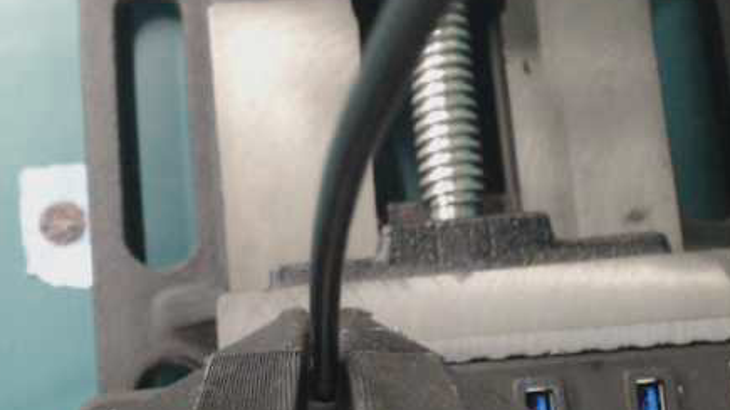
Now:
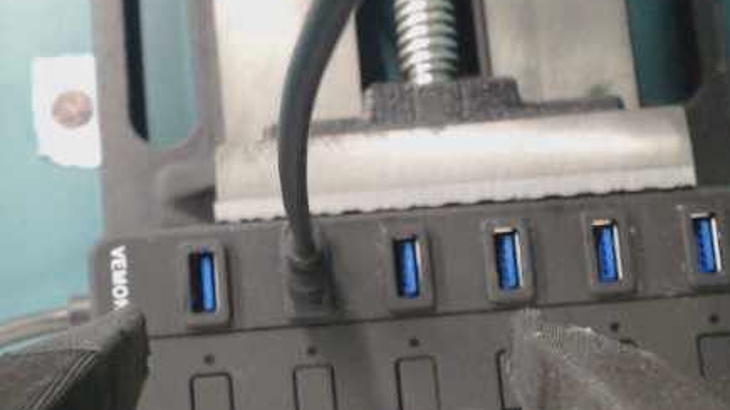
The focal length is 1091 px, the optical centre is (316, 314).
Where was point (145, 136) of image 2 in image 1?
[141, 257]
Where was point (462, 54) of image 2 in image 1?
[486, 168]
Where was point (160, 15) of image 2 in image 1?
[158, 121]
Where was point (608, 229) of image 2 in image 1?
[653, 388]
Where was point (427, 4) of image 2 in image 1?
[450, 128]
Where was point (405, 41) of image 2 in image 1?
[426, 168]
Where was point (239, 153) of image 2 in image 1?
[242, 302]
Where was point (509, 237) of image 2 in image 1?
[543, 397]
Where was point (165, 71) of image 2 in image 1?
[163, 182]
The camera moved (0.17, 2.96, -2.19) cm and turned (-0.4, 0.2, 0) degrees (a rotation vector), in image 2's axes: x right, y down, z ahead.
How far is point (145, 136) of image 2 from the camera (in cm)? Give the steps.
Match in image 1: (141, 257)
Lens distortion: small
With the camera's turn undone = (141, 257) rotated by (0.4, -0.2, 0) degrees = (137, 249)
Parallax in y = 249 − 136 = 113 px
Pixels from centre = 249 − 314 = -65 px
Depth = (focal length × move down − pixels from centre × move ahead) ÷ parallax = (1091 × 2.96 − (-65) × (-2.19)) ÷ 113 = (3229.36 − 142.35) ÷ 113 = 3087.01 ÷ 113 = 27.3 cm
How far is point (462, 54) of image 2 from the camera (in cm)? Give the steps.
Match in image 1: (486, 168)
Lens distortion: small
With the camera's turn undone = (486, 168) rotated by (0.4, -0.2, 0) degrees = (482, 160)
Parallax in y = 160 − 54 = 106 px
Pixels from centre = 160 − 314 = -154 px
Depth = (focal length × move down − pixels from centre × move ahead) ÷ parallax = (1091 × 2.96 − (-154) × (-2.19)) ÷ 106 = (3229.36 − 337.26) ÷ 106 = 2892.1 ÷ 106 = 27.3 cm
